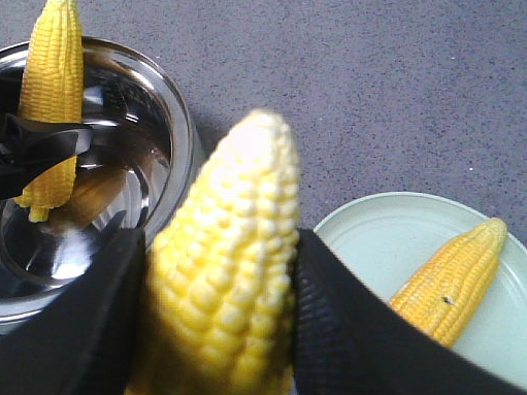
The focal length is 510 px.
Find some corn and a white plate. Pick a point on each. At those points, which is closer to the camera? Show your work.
Corn: at (217, 300), depth ~ 9.7 cm
White plate: at (382, 233), depth ~ 43.6 cm
Depths: 9.7 < 43.6
Answer: corn
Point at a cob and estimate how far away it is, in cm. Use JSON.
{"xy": [52, 83], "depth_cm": 39.7}
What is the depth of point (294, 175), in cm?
10.8
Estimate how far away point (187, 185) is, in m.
0.352
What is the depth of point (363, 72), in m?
0.549
